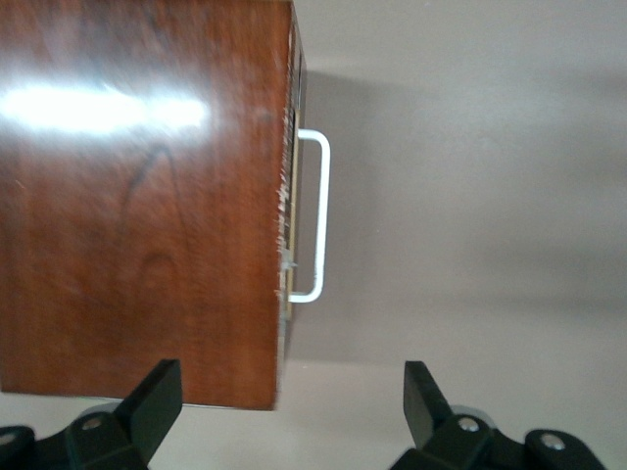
Is the gap between the camera and the spot at pixel (394, 282) smaller than 1000 mm? yes
how far away is the glossy reddish-brown wooden box at pixel (138, 225) from the camera in this shot
Roughly is fine. Use a full sentence. From the viewpoint of this photo, the glossy reddish-brown wooden box at pixel (138, 225) is 314 mm away.
please estimate depth for the spot at pixel (36, 183)
Roughly is fine. Use a full sentence. The scene depth at the spot at pixel (36, 183) is 312 mm.
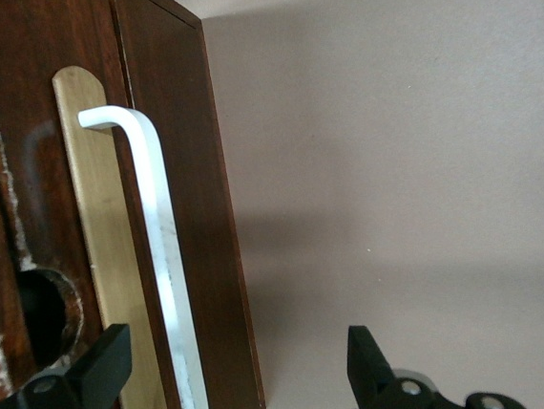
Is the gap between the camera and the shut drawer at pixel (97, 231) smaller than 100 mm? no
how far away is the spot at pixel (127, 231) from the camera in this shot
Roughly is fine. Use a full sentence. From the viewpoint of this photo, the spot at pixel (127, 231) is 183 mm away.
please estimate depth for the spot at pixel (229, 128)
Roughly is fine. Use a full sentence. The scene depth at the spot at pixel (229, 128) is 312 mm.
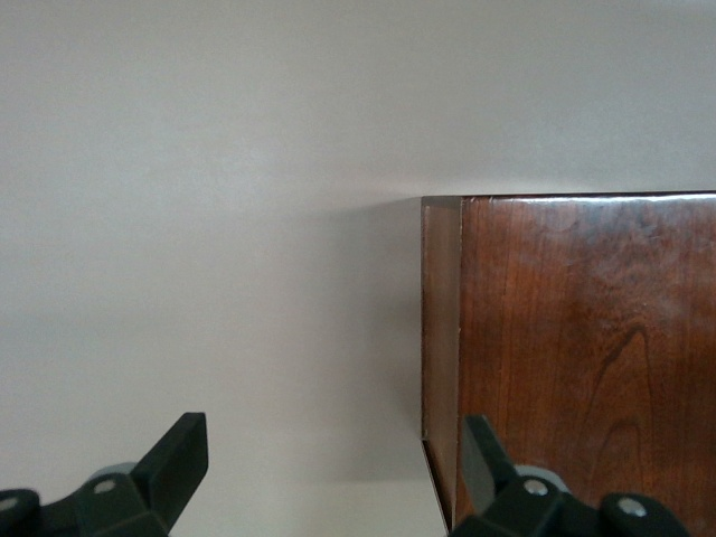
Is the gap between the camera and the spot at pixel (348, 355) smaller than 260 mm? no
how far away is the box at pixel (582, 337) from the camera in this shot
Roughly is fine. Use a full sentence. From the viewpoint of this photo, the box at pixel (582, 337) is 377 mm away.
please estimate depth for the spot at pixel (43, 435)
Roughly is fine. Use a full sentence. The scene depth at the spot at pixel (43, 435) is 611 mm.
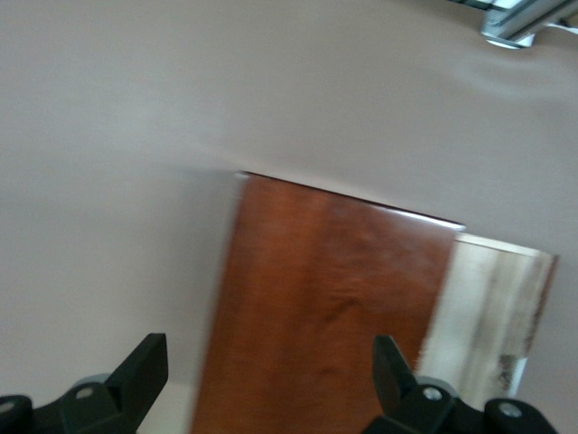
Is the gap between the camera and the open tray at pixel (489, 302) smaller than 1000 mm? yes
how far away is the spot at pixel (323, 235) from the camera in this shot
Roughly is fine. Use a full sentence. From the viewpoint of this photo, the spot at pixel (323, 235) is 399 mm away.
please estimate depth for the spot at pixel (390, 183)
Roughly is fine. Use a full sentence. The scene depth at the spot at pixel (390, 183) is 607 mm.
